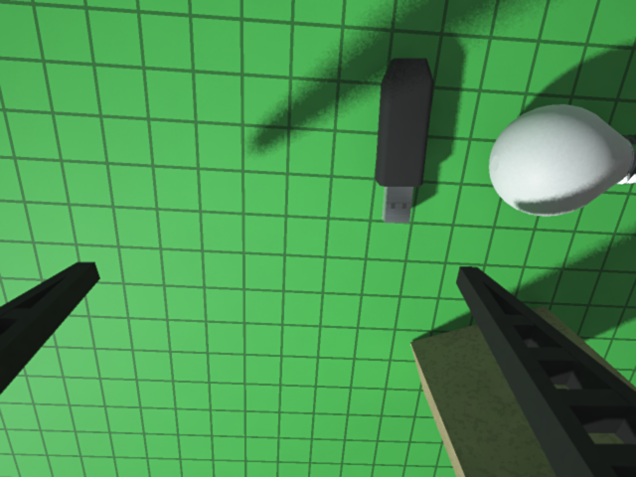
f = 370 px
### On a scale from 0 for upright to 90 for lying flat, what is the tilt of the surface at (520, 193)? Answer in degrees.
31°

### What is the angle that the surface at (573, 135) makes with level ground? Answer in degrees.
36°

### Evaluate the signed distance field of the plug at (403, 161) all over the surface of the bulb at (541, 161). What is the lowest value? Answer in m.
0.019 metres

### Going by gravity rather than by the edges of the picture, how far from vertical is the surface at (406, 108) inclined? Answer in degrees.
90°

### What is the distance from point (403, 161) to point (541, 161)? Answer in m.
0.035 metres

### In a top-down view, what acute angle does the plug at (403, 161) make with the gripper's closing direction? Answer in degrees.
90°

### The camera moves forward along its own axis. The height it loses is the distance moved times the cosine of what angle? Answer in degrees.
21°

